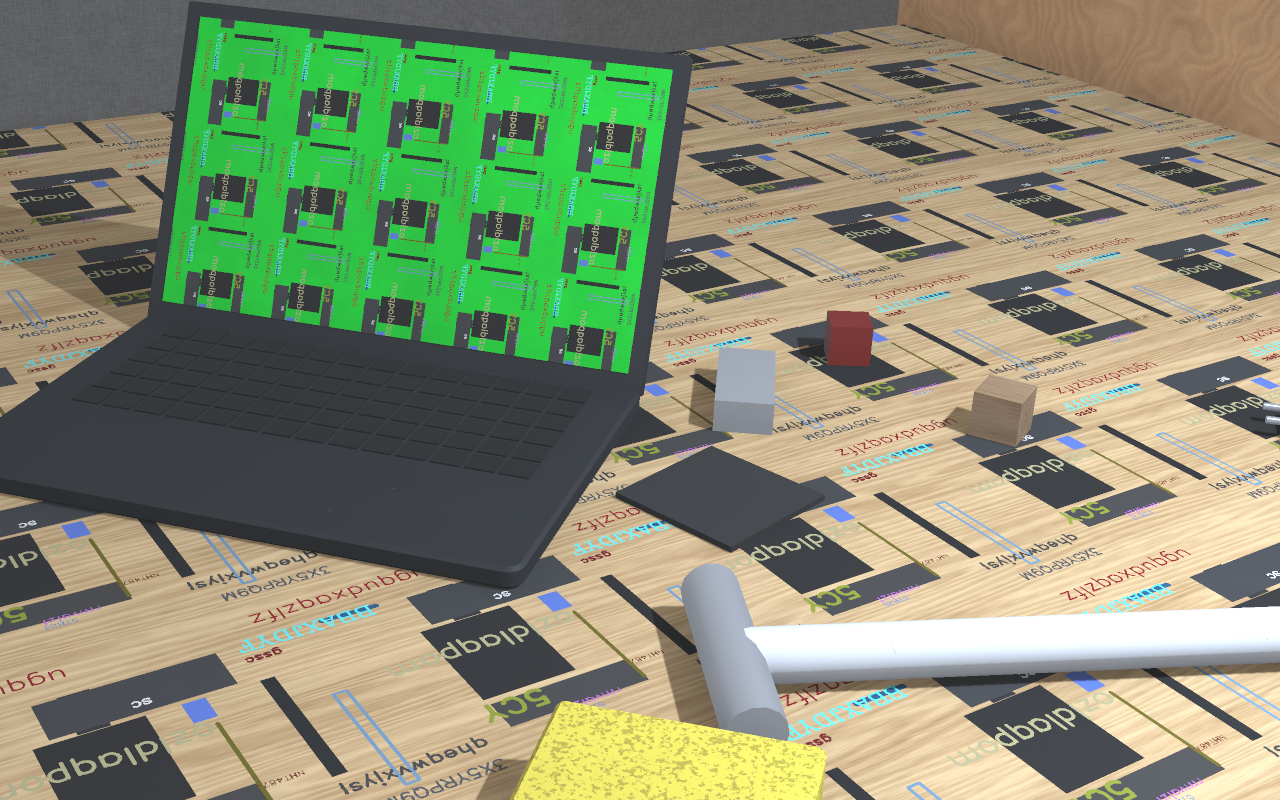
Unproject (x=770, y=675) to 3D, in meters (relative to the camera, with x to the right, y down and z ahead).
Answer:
(0.054, 0.114, 0.697)

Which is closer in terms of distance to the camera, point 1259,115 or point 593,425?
point 593,425

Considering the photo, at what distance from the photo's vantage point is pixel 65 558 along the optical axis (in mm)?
794

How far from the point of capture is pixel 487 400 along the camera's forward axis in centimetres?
93.9

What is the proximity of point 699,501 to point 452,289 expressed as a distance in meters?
0.218

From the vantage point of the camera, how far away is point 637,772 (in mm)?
618

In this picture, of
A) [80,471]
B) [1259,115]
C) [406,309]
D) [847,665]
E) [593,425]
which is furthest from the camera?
[1259,115]

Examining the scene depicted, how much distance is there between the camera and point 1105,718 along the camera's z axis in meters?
0.714

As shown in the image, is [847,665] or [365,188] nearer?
[847,665]

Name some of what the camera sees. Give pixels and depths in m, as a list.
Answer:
- laptop (379, 295): 0.995 m
- tile (720, 498): 0.868 m

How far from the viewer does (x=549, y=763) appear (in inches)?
24.45

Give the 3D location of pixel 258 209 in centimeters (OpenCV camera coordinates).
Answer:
(-22.9, -11.4, 101.3)

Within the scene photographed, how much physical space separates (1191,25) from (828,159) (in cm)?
41.4

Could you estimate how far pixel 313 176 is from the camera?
100.4 centimetres

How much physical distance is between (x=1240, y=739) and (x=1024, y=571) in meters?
0.145

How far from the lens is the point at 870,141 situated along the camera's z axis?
1.474 meters

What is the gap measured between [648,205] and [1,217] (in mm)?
527

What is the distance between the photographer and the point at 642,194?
95.7 cm
